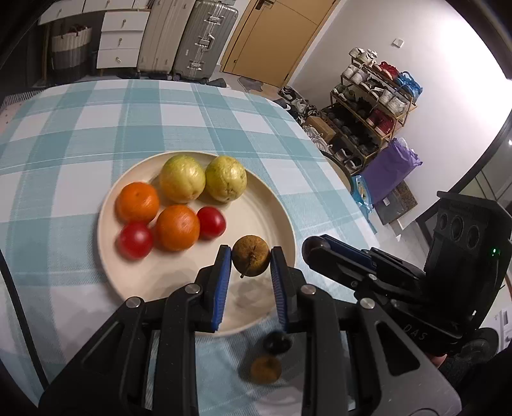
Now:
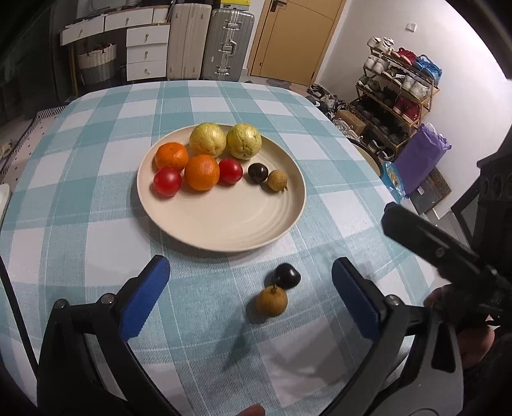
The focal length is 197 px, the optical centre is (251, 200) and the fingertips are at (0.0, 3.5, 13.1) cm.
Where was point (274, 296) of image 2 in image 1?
[270, 369]
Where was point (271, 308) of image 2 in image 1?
[268, 379]
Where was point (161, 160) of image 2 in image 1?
[126, 209]
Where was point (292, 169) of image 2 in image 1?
[278, 213]
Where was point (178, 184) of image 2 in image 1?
[148, 244]
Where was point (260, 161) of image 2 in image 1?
[243, 201]
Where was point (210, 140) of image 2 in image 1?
[187, 183]
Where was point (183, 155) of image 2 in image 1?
[153, 202]
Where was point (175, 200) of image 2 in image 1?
[146, 261]
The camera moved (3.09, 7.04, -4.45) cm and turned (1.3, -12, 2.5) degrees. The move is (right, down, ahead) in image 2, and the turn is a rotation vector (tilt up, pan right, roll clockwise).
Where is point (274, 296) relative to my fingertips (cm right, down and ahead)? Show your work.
Same point in image 1: (270, 369)
Lens distortion: too large to triangulate
Depth ~ 16.8 cm
Right of the camera ~ 2.1 cm
Down from the camera ~ 9.0 cm
Offset = (right, down, depth) - fingertips = (2.1, 9.0, 16.8) - (0.0, 3.5, 13.1) = (2.1, 5.5, 3.7) cm
Between the fingers? no
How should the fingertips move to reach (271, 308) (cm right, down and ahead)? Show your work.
Same point in image 1: (268, 379)
Lens distortion: too large to triangulate
Depth ~ 16.2 cm
Right of the camera ~ 1.8 cm
Down from the camera ~ 10.0 cm
Offset = (right, down, depth) - fingertips = (1.8, 10.0, 16.2) - (0.0, 3.5, 13.1) = (1.8, 6.5, 3.1) cm
Between the fingers? no
